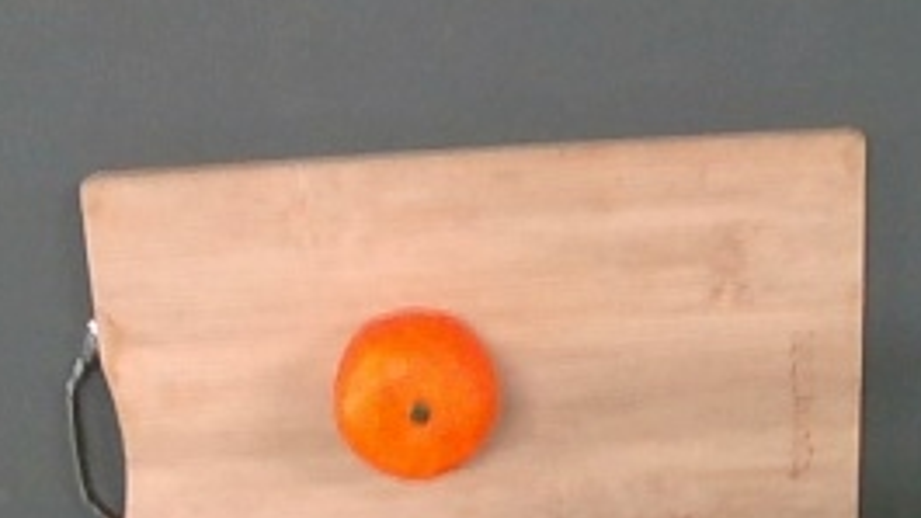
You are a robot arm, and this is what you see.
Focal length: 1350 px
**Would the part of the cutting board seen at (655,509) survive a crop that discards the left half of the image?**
yes

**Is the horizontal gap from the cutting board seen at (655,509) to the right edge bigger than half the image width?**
no

